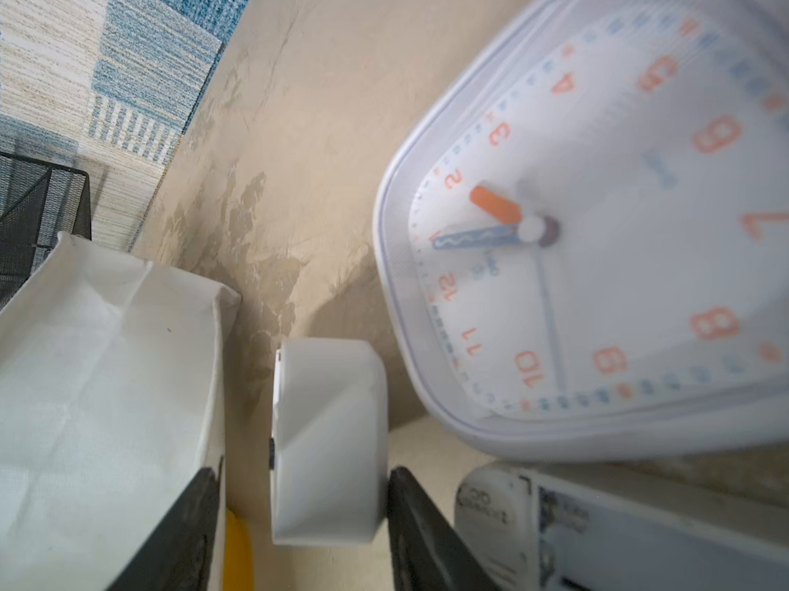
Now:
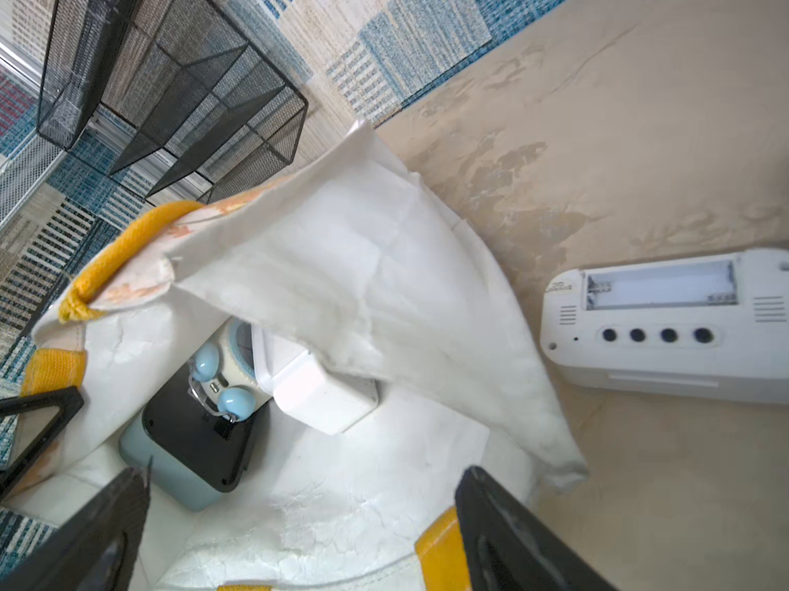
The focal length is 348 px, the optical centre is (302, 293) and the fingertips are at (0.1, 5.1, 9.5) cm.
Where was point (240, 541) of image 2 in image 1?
out of view
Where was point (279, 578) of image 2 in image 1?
out of view
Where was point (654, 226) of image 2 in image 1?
[340, 268]
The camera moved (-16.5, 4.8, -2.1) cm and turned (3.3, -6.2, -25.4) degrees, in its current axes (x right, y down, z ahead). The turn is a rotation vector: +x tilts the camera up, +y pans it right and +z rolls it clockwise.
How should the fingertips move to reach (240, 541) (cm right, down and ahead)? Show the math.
Match in image 1: out of view, so can't triangulate
Estimated depth ≈ 25.7 cm
Right of the camera ≈ -4.6 cm
Down from the camera ≈ 17.1 cm
From the fingertips = (right, down, depth) − fingertips = (-4.6, 17.1, 25.7) − (0.1, 5.1, 9.5) = (-4.7, 12.0, 16.2) cm
Would the fingertips close on that exact spot? no
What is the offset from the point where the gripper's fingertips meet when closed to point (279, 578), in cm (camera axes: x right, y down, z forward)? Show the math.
Match in image 1: out of view, so can't triangulate
Estimated depth ≈ 22.3 cm
Right of the camera ≈ -1.5 cm
Down from the camera ≈ 17.1 cm
From the fingertips = (right, down, depth) − fingertips = (-1.5, 17.1, 22.3) − (0.1, 5.1, 9.5) = (-1.6, 12.0, 12.8) cm
Would the fingertips close on that exact spot? no
